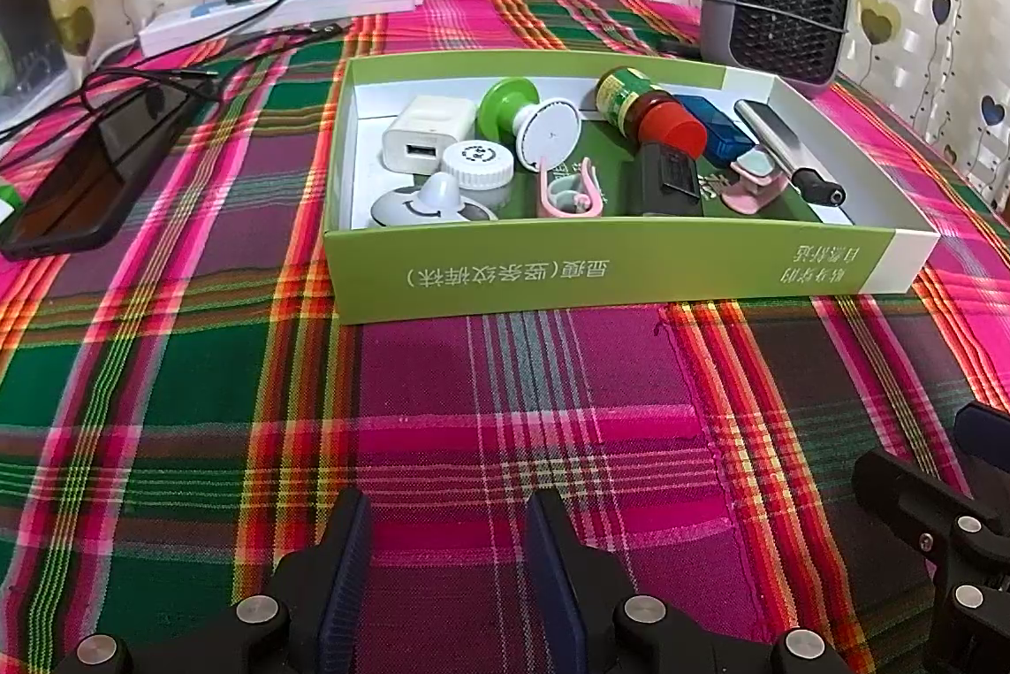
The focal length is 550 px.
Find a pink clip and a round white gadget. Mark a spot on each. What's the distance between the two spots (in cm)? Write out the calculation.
Pink clip: pixel (570, 197), depth ≈ 18.6 cm
Round white gadget: pixel (482, 165), depth ≈ 18.6 cm
Difference across the image ≈ 3.4 cm
Depth difference = 18.6 − 18.6 = 0.0 cm
Distance = √(difference across the image² + depth difference²) = √(3.4² + 0.0²) = 3.4 cm
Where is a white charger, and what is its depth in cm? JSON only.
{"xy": [433, 121], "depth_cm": 20.6}
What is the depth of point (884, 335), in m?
0.162
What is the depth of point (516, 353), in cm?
15.8
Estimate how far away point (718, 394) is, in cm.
14.8
